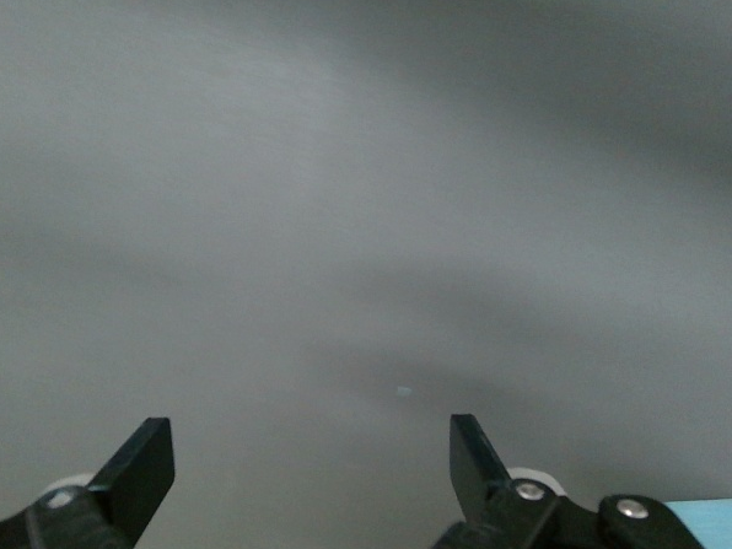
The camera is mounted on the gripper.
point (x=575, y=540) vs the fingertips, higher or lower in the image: lower
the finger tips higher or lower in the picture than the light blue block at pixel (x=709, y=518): higher
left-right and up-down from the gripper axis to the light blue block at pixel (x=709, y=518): right 0.33 m, then down 0.18 m
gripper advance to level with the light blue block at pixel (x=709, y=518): 0.24 m
